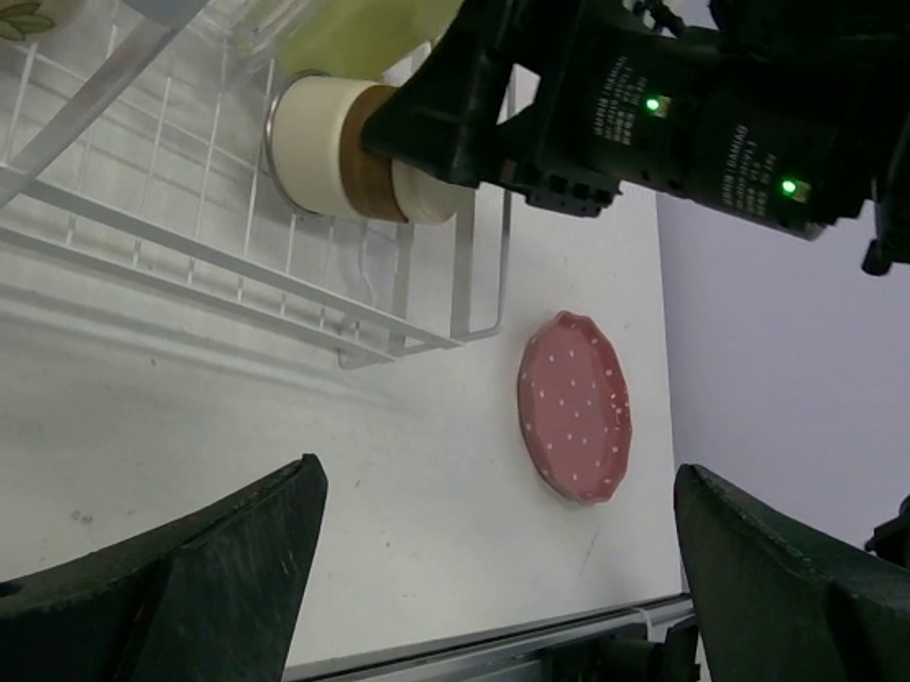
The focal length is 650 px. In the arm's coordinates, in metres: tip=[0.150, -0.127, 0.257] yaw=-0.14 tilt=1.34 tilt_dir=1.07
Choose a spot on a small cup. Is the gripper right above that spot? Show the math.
Small cup: pixel (322, 171)
Spot straight below the gripper: (46, 513)
Gap right in the picture ≈ 0.063 m
Gap up in the picture ≈ 0.178 m
Picture right, in the arm's axes = (cos(yaw), sin(yaw)) = (cos(-0.14), sin(-0.14)) = (0.990, -0.140)
Picture up, in the arm's axes = (-sin(yaw), cos(yaw)) = (0.140, 0.990)
Move = gap right × picture right + gap up × picture up = 0.063 × (0.990, -0.140) + 0.178 × (0.140, 0.990) = (0.087, 0.167) m
Goal = tip + move = (0.150, -0.127) + (0.087, 0.167) = (0.237, 0.040) m
Distance to move = √(0.087² + 0.167²) = 0.188 m
Lined up (within 0.02 m)? 0.188 ≥ 0.02, so no
